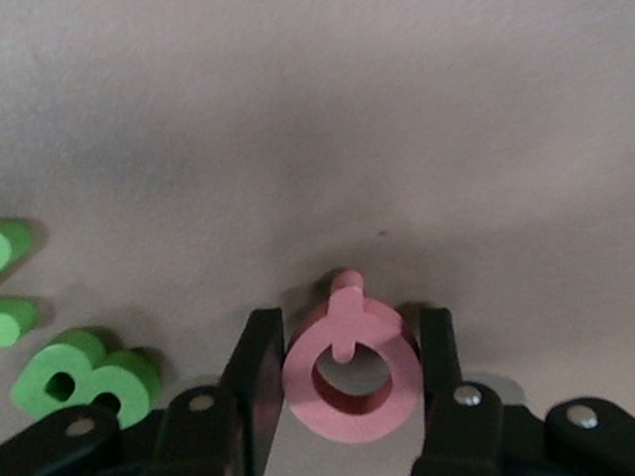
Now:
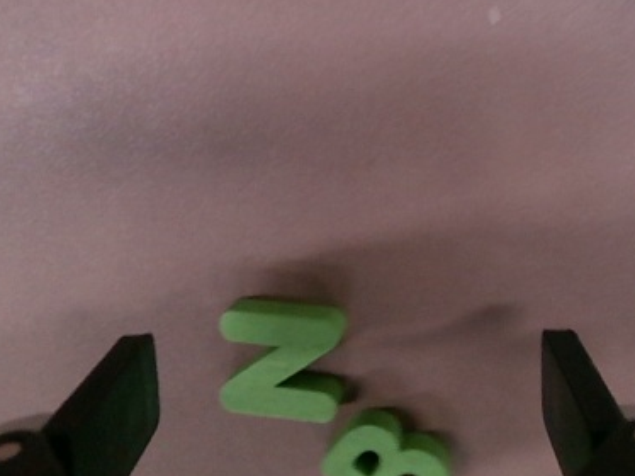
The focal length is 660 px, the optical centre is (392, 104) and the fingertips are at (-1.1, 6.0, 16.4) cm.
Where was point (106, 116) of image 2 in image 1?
out of view
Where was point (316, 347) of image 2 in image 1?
out of view
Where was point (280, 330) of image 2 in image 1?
out of view
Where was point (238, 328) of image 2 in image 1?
out of view
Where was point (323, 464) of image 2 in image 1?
[13, 393]
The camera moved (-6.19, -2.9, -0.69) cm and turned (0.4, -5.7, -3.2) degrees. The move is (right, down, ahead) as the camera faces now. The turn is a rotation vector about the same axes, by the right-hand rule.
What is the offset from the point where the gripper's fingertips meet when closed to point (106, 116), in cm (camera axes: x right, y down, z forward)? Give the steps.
Same point in image 1: out of view, so can't triangulate
Estimated depth ≈ 17.4 cm
Right of the camera = (x − centre x) × depth / focal length = (106 − 392) × 17.4 / 660 = -7.5 cm
Down from the camera = (y − centre y) × depth / focal length = (116 − 104) × 17.4 / 660 = 0.3 cm
From the fingertips = (right, down, depth) − fingertips = (-7.5, 0.3, 17.4) − (-1.1, 6.0, 16.4) = (-6.4, -5.7, 1.0) cm
Would closing now pinch that exact spot? no
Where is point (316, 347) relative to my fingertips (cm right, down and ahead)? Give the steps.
Same point in image 1: out of view, so can't triangulate
Estimated depth ≈ 16.9 cm
Right of the camera = (x − centre x) × depth / focal length = (316 − 392) × 16.9 / 660 = -1.9 cm
Down from the camera = (y − centre y) × depth / focal length = (347 − 104) × 16.9 / 660 = 6.2 cm
From the fingertips = (right, down, depth) − fingertips = (-1.9, 6.2, 16.9) − (-1.1, 6.0, 16.4) = (-0.8, 0.2, 0.5) cm
Would closing now pinch that exact spot? yes
